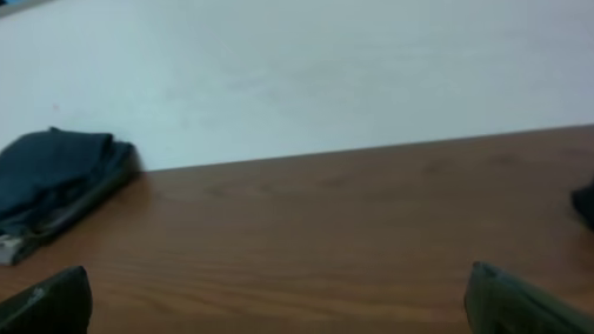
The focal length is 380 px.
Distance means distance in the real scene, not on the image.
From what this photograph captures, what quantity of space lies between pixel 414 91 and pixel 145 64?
1.436 ft

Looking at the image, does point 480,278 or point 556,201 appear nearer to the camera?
point 480,278

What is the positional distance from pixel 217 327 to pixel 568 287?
302mm

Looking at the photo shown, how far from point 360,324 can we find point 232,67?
0.422 m

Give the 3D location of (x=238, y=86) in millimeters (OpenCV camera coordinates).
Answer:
(-95, -130, 609)

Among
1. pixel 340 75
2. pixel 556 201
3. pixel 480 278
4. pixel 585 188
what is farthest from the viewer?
pixel 340 75

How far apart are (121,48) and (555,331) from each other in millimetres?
695

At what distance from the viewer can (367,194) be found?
509 mm

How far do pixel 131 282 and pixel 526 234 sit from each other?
0.431 m

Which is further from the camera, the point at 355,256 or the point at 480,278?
the point at 355,256

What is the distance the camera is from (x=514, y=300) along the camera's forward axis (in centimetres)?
7.8

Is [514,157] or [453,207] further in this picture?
[514,157]

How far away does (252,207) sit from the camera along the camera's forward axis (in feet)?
1.785

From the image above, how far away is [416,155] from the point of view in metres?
0.576

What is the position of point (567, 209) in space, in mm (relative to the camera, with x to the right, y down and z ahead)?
(277, 44, 406)

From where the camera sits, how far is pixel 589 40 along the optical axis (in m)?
0.488

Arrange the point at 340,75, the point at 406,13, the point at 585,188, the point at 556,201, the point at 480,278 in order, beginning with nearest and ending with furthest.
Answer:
the point at 480,278 < the point at 585,188 < the point at 556,201 < the point at 406,13 < the point at 340,75

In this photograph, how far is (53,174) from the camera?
2.099 feet

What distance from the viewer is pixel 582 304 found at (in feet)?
1.008

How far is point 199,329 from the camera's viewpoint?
0.361m

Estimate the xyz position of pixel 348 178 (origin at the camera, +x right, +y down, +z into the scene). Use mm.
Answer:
(74, 16, 558)

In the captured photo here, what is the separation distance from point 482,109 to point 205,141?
447 millimetres

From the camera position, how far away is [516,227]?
398 millimetres
